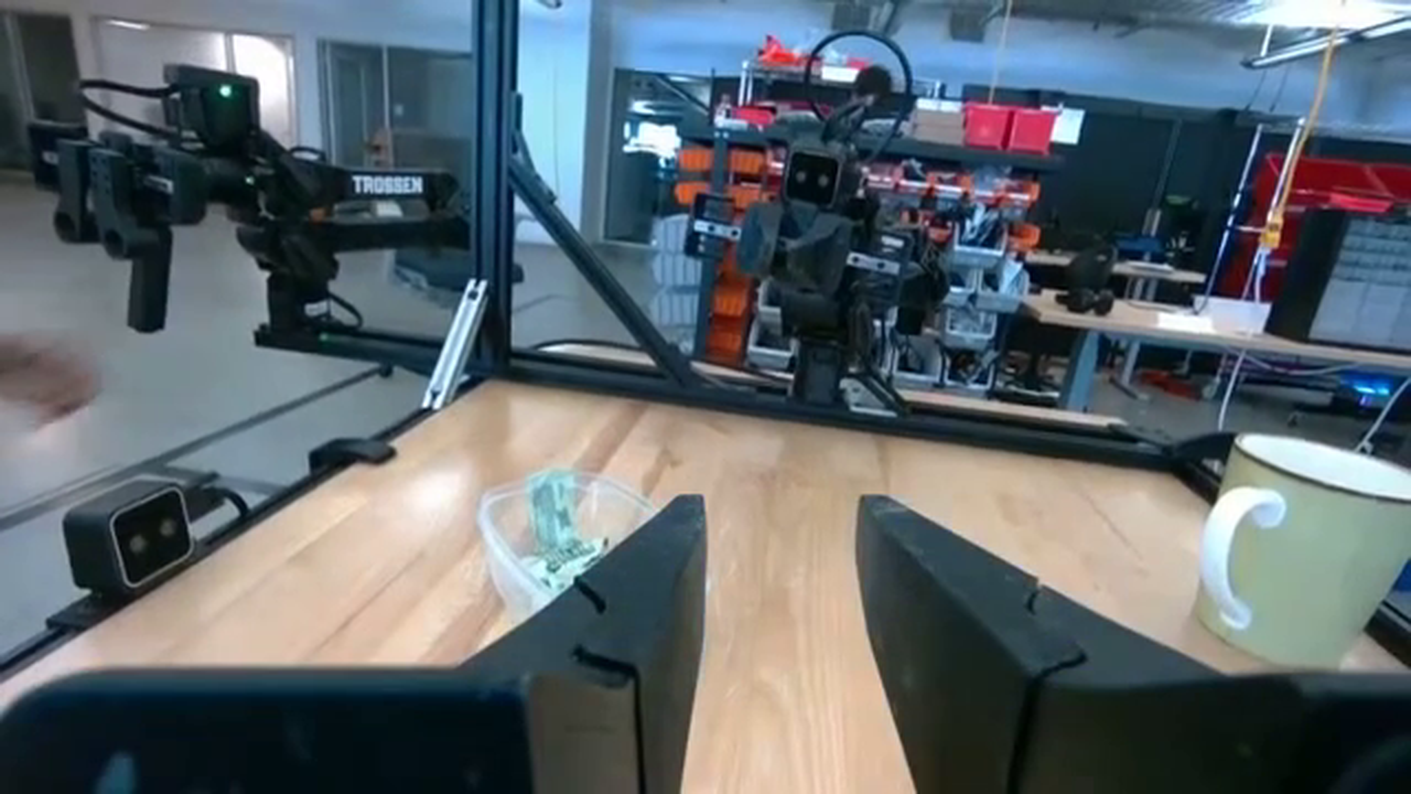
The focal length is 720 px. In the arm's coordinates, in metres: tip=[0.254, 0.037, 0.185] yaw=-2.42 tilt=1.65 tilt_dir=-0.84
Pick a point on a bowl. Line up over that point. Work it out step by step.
Bowl: pixel (569, 488)
Going straight down, the gripper lands: below the image
Offset right in the image: about -0.088 m
Offset up in the image: about 0.321 m
Image right, in the arm's axes = (cos(yaw), sin(yaw)) = (cos(-2.42), sin(-2.42)) = (-0.751, -0.661)
Image up, in the arm's axes = (-sin(yaw), cos(yaw)) = (0.661, -0.751)
Move = offset right * image right + offset up * image up = -0.088 * (-0.751, -0.661) + 0.321 * (0.661, -0.751) = (0.278, -0.183) m
New position = tip + move = (0.254, 0.037) + (0.278, -0.183) = (0.532, -0.146) m
Length of the move = sqrt(0.278^2 + (-0.183)^2) = 0.333 m
Lined up to begin with (within 0.02 m)? 0.333 >= 0.02, so no
